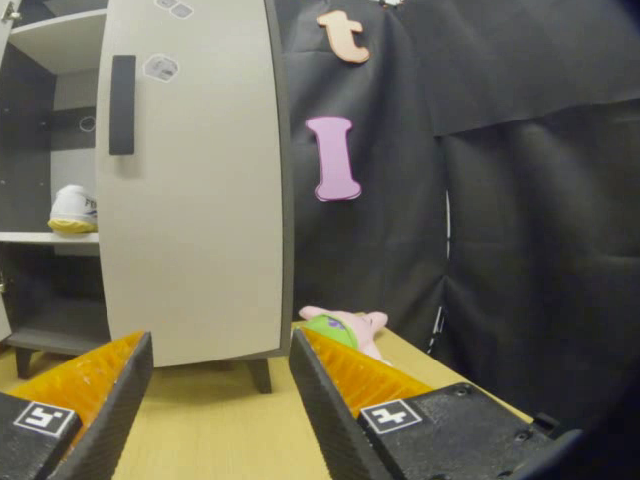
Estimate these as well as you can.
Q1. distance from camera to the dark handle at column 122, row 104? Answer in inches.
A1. 11.1 inches

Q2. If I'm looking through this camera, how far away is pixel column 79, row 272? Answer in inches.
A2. 22.9 inches

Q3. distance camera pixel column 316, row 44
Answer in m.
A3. 0.931 meters

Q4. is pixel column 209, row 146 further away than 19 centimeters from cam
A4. yes

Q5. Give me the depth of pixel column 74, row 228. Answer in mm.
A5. 345 millimeters

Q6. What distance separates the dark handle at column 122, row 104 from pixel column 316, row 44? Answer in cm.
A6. 91.1 centimeters

